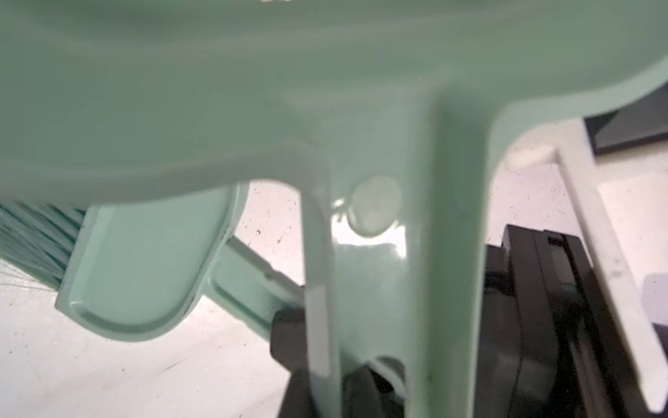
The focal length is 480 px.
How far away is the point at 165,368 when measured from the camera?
271mm

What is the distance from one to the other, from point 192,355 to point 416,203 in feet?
0.74

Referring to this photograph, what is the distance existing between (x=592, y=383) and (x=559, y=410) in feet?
0.04

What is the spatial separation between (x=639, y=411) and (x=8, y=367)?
0.821 ft

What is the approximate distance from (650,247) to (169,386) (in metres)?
0.23

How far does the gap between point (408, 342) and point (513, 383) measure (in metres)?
0.06

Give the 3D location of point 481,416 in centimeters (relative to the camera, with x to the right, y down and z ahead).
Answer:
(3.9, 5.0, 14.0)

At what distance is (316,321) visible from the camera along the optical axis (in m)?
0.08

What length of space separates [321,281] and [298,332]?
0.336 feet

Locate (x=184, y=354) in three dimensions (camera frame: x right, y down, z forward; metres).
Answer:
(-0.079, 0.069, 0.272)

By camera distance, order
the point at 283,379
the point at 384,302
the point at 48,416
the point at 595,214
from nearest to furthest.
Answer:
1. the point at 384,302
2. the point at 595,214
3. the point at 48,416
4. the point at 283,379

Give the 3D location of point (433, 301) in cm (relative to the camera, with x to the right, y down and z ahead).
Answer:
(1.7, 1.4, 8.8)

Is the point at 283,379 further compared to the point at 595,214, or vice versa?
the point at 283,379

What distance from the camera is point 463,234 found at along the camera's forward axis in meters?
0.08

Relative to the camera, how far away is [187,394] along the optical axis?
0.918ft

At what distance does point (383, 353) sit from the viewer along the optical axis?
0.296 feet

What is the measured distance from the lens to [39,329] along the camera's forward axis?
0.24 meters

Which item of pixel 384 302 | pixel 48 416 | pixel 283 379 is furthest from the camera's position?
pixel 283 379

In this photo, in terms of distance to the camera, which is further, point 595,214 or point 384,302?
point 595,214

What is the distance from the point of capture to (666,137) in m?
0.11

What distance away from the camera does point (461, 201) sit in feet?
0.24

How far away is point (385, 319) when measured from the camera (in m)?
0.09
